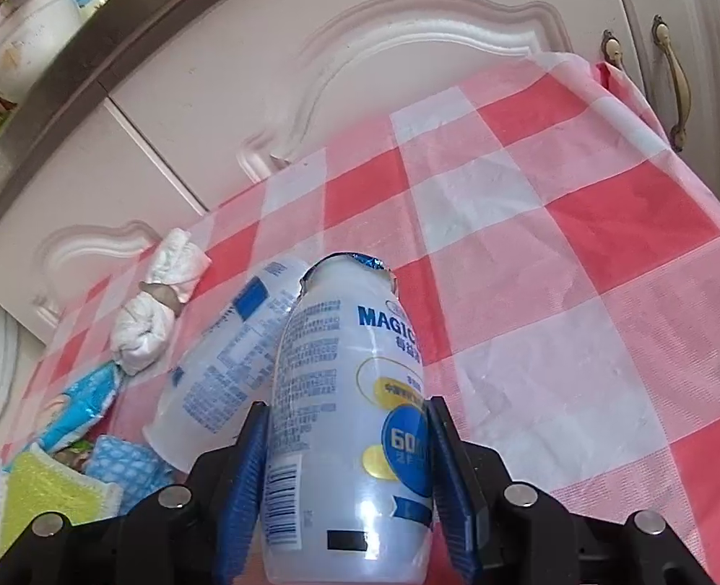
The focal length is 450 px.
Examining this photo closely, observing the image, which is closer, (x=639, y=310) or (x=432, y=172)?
(x=639, y=310)

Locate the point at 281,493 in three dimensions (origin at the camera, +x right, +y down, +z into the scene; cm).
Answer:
(-1.7, 4.4, 8.9)

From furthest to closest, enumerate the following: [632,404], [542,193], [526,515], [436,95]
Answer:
[436,95]
[542,193]
[632,404]
[526,515]

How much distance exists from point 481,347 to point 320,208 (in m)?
0.158

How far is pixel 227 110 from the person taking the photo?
325 millimetres

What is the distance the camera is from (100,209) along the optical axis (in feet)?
1.271

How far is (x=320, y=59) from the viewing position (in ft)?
0.972

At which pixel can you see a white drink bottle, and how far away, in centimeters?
(348, 421), 9.5 centimeters

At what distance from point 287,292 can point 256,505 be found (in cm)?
8.7

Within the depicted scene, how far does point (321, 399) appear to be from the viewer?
0.324ft

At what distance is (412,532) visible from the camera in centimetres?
8.6

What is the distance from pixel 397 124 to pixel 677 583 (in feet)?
0.985

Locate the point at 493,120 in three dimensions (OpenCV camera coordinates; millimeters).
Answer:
(78, -100, 237)

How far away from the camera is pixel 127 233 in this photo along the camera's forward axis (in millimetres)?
410

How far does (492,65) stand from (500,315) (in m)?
0.228

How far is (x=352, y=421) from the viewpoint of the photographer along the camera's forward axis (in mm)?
95

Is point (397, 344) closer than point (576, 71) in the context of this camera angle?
Yes

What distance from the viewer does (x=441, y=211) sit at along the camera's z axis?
20.6 cm
